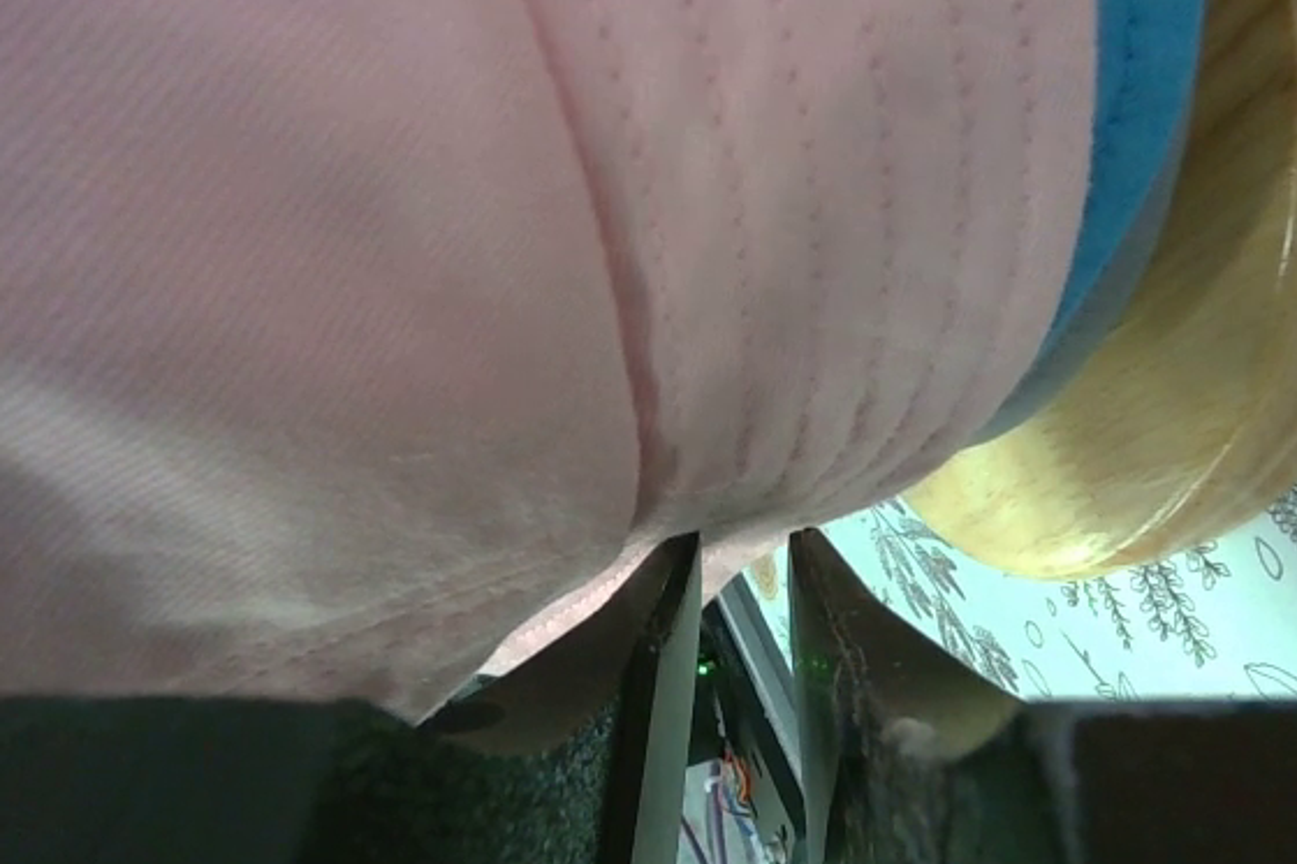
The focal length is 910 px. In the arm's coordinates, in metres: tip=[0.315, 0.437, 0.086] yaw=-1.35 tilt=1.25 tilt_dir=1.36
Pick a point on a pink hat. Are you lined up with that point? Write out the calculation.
Pink hat: pixel (487, 230)
Spot straight below the gripper: (1022, 483)
Offset right in the image ≈ 0.042 m, ignoring height (the point only appears left of the landing spot because of the viewpoint)
Offset up in the image ≈ 0.065 m
Image right, in the arm's axes = (cos(yaw), sin(yaw)) = (cos(-1.35), sin(-1.35)) = (0.219, -0.976)
Image up, in the arm's axes = (-sin(yaw), cos(yaw)) = (0.976, 0.219)
Move = offset right × image right + offset up × image up = 0.042 × (0.219, -0.976) + 0.065 × (0.976, 0.219) = (0.073, -0.027) m
Target = tip + move = (0.315, 0.437) + (0.073, -0.027) = (0.388, 0.410) m
Distance to move = √(0.073² + (-0.027)²) = 0.078 m
Lined up (within 0.02 m)? 0.078 ≥ 0.02, so no
